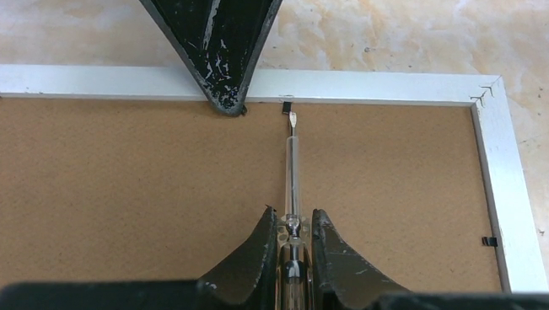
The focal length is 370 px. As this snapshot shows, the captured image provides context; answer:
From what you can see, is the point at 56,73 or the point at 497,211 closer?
the point at 497,211

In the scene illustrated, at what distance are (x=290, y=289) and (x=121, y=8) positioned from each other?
218 mm

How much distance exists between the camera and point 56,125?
0.192 m

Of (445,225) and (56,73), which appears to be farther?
(56,73)

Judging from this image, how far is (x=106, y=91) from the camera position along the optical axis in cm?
19.6

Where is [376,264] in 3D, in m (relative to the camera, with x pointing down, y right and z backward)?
(0.050, 0.047, -0.162)

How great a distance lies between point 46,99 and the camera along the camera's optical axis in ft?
0.649

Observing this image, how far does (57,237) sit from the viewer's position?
0.181 metres

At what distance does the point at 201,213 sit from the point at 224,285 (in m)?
0.101

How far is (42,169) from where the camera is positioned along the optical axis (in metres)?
0.187

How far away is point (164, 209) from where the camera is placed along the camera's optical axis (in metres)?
0.181

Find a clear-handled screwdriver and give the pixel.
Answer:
(292, 172)

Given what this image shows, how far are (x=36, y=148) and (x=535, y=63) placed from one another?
0.960 feet

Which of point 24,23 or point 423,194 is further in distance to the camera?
point 24,23

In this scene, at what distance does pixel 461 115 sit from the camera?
19.3 cm

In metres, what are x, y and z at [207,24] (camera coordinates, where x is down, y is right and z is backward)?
(-0.055, -0.028, -0.157)

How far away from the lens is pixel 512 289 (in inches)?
6.04
